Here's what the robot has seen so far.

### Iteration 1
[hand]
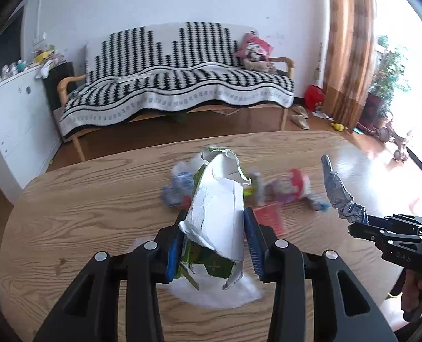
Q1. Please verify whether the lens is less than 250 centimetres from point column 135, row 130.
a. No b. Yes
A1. b

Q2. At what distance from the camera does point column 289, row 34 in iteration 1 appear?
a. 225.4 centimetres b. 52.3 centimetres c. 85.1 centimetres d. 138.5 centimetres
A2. d


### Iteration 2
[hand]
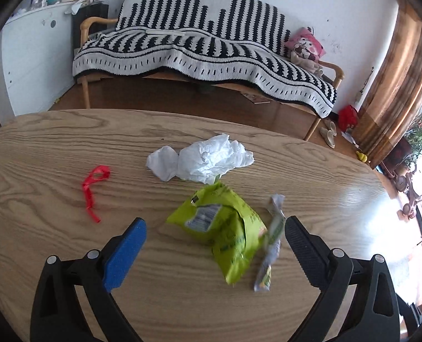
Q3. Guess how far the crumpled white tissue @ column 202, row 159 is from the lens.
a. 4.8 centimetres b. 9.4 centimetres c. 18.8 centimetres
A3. c

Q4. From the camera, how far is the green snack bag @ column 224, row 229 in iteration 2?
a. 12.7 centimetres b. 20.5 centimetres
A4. a

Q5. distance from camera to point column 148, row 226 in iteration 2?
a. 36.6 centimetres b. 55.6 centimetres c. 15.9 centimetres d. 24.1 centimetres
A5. c

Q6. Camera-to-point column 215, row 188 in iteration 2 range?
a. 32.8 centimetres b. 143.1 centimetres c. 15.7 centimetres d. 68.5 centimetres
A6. c

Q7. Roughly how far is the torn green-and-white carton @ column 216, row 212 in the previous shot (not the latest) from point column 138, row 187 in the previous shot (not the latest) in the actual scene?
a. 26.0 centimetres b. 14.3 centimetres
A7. a

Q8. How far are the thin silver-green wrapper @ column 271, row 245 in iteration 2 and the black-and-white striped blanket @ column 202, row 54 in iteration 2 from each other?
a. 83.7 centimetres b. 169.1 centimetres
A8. a

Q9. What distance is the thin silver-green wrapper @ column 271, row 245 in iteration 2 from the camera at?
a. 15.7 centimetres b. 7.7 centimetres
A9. a

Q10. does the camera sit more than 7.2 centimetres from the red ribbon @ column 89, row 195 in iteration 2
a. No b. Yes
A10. b

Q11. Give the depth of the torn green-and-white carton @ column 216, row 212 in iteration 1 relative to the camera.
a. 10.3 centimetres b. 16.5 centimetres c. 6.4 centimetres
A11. a

